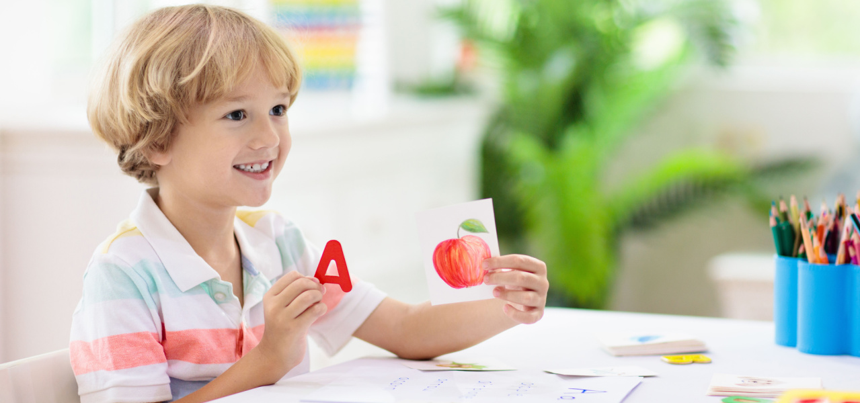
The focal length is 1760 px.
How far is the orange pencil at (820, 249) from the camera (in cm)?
190.6
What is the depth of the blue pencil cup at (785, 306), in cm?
195.4
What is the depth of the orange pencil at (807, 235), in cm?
190.9
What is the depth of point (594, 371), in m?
1.828
